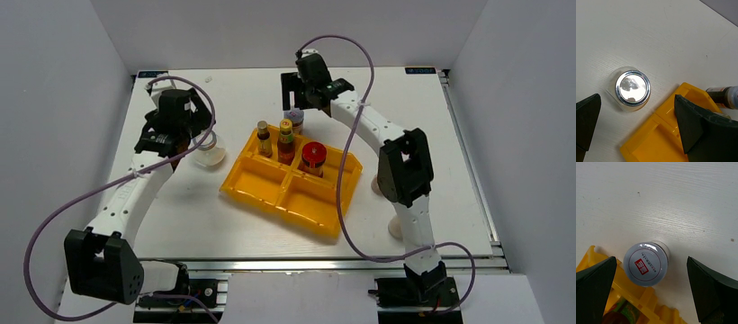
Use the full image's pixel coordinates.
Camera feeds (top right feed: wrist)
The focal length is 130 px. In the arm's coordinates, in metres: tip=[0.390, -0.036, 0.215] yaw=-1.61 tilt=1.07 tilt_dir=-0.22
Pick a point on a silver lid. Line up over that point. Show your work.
Silver lid: at (632, 86)
Spot straight below the gripper: (622, 99)
Offset right in the image ~ 0.019 m
Offset up in the image ~ 0.024 m
Image right, in the arm's axes = (cos(yaw), sin(yaw)) = (cos(-1.61), sin(-1.61)) = (-0.039, -0.999)
Image up, in the arm's axes = (-sin(yaw), cos(yaw)) = (0.999, -0.039)
Move = offset right * image right + offset up * image up = 0.019 * (-0.039, -0.999) + 0.024 * (0.999, -0.039) = (0.023, -0.020) m
Goal = tip + move = (0.390, -0.036) + (0.023, -0.020) = (0.413, -0.056) m
Length of the move = sqrt(0.023**2 + (-0.020)**2) = 0.030 m
Lined up before moving (within 0.02 m)? 0.030 >= 0.02, so no
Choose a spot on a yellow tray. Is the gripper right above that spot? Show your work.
Yellow tray: at (660, 142)
Spot straight below the gripper: (622, 99)
Offset right in the image ~ 0.123 m
Offset up in the image ~ -0.110 m
Image right, in the arm's axes = (cos(yaw), sin(yaw)) = (cos(-1.61), sin(-1.61)) = (-0.039, -0.999)
Image up, in the arm's axes = (-sin(yaw), cos(yaw)) = (0.999, -0.039)
Move = offset right * image right + offset up * image up = 0.123 * (-0.039, -0.999) + (-0.110) * (0.999, -0.039) = (-0.115, -0.119) m
Goal = tip + move = (0.390, -0.036) + (-0.115, -0.119) = (0.275, -0.155) m
Length of the move = sqrt((-0.115)**2 + (-0.119)**2) = 0.165 m
Lined up (within 0.02 m)? 0.165 >= 0.02, so no
